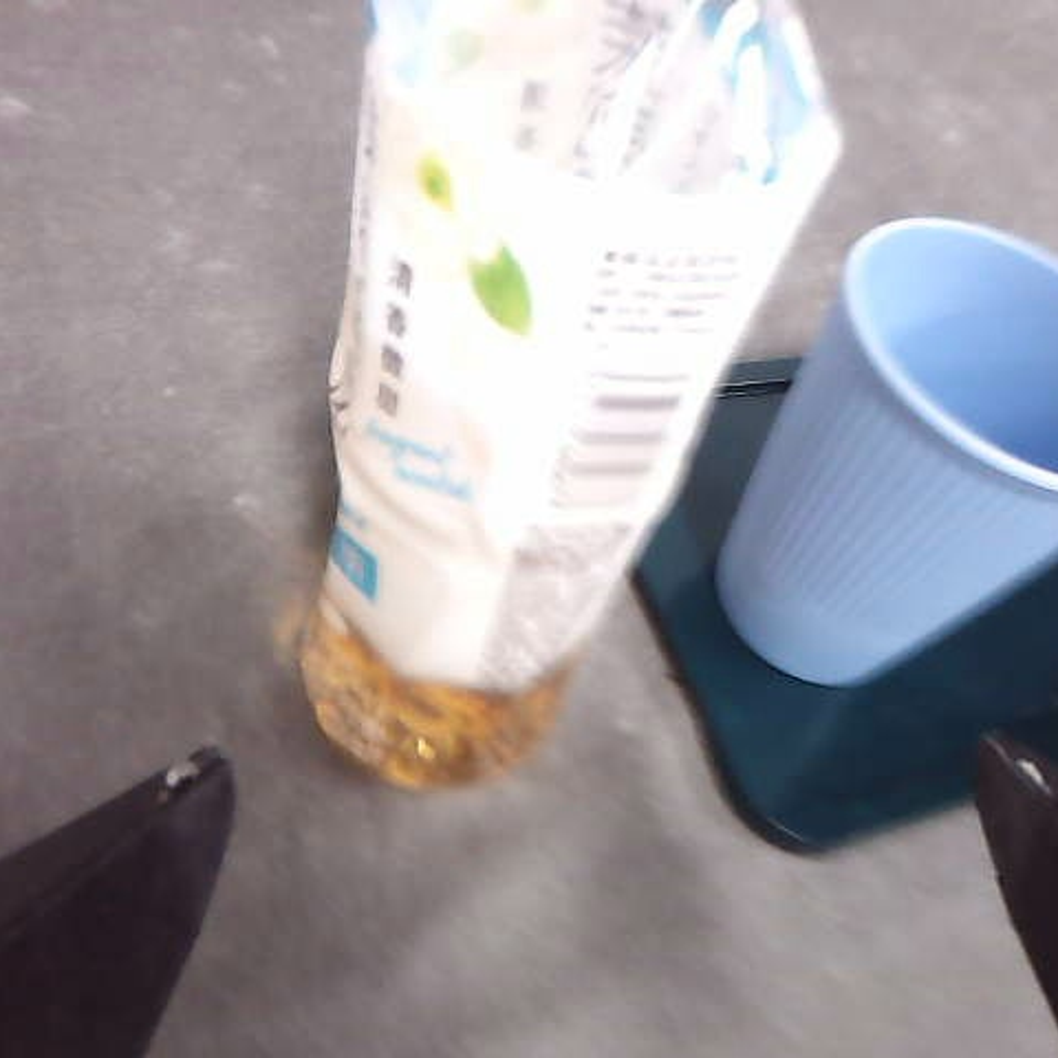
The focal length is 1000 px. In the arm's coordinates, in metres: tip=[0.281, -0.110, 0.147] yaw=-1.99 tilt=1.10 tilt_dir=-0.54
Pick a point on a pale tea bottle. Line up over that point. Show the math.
Pale tea bottle: pixel (525, 375)
Going straight down, the gripper lands at: (477, 1043)
Gap right in the image ≈ -0.017 m (measured in the arm's xy plane; from this camera angle, the point appears right of the landing spot)
Gap up in the image ≈ 0.044 m
Image right, in the arm's axes = (cos(yaw), sin(yaw)) = (cos(-1.99), sin(-1.99)) = (-0.407, -0.913)
Image up, in the arm's axes = (-sin(yaw), cos(yaw)) = (0.913, -0.407)
Move = gap right × image right + gap up × image up = -0.017 × (-0.407, -0.913) + 0.044 × (0.913, -0.407) = (0.047, -0.002) m
New position = tip + move = (0.281, -0.110) + (0.047, -0.002) = (0.328, -0.112) m
Distance to move = √(0.047² + (-0.002)²) = 0.047 m
Lined up already (within 0.02 m)? 0.047 ≥ 0.02, so no
